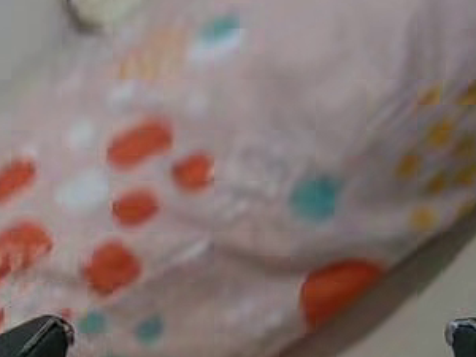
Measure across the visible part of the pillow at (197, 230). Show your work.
True size ≈ 22.2 cm
Opposite edges: (74, 68), (285, 346)
Size in pixels = √((285 - 74)² + (346 - 68)²) = 349 px
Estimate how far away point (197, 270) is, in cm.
34.6
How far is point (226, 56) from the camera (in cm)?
37.0
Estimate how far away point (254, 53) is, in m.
0.367
